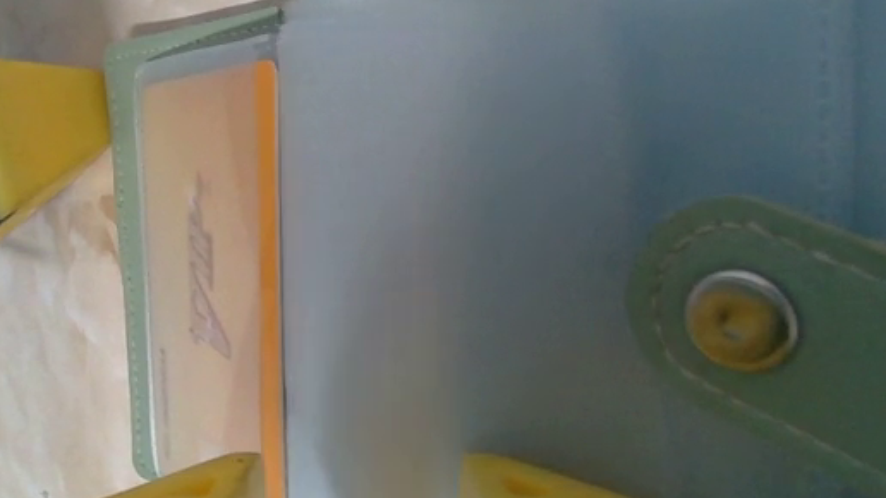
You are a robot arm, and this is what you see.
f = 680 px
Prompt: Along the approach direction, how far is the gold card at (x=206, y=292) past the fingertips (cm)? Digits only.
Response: 5.4

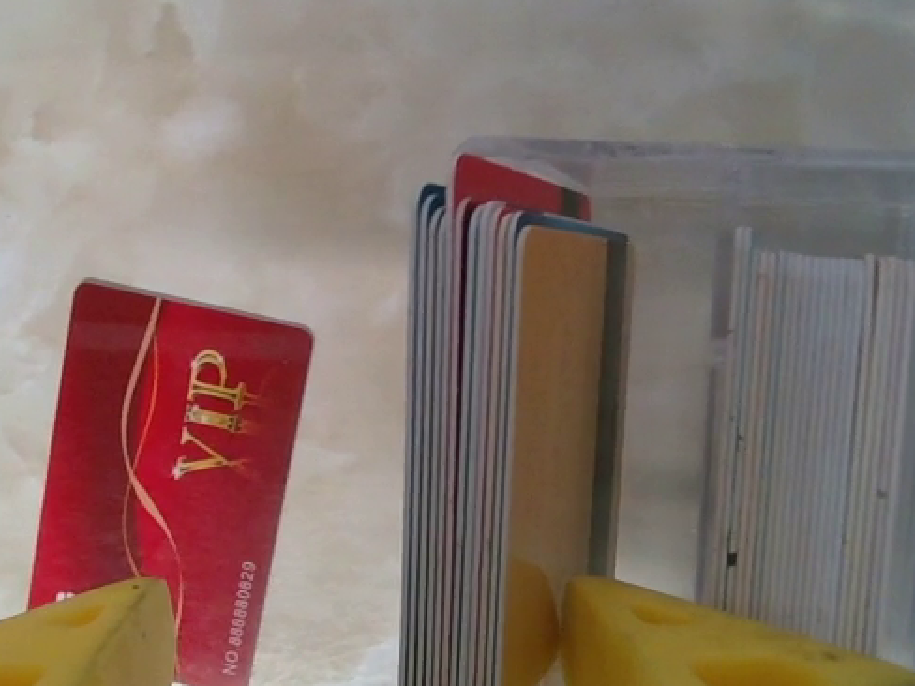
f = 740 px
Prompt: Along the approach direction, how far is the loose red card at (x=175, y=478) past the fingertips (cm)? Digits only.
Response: 6.4

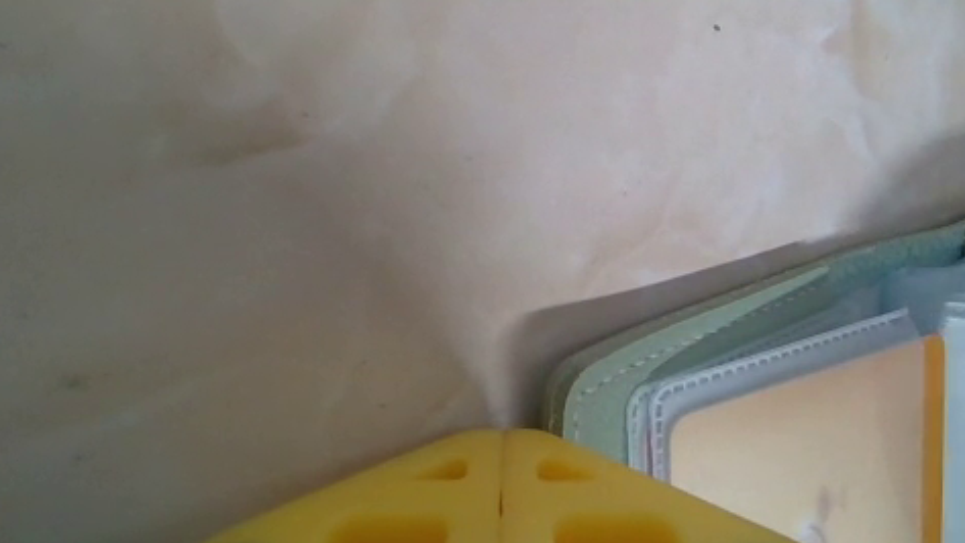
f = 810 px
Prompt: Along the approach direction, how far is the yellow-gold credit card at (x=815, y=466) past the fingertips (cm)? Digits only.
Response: 2.7

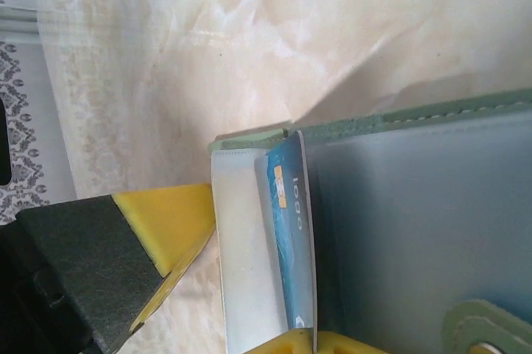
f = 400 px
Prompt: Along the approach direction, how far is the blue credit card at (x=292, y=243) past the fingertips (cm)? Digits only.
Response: 2.5

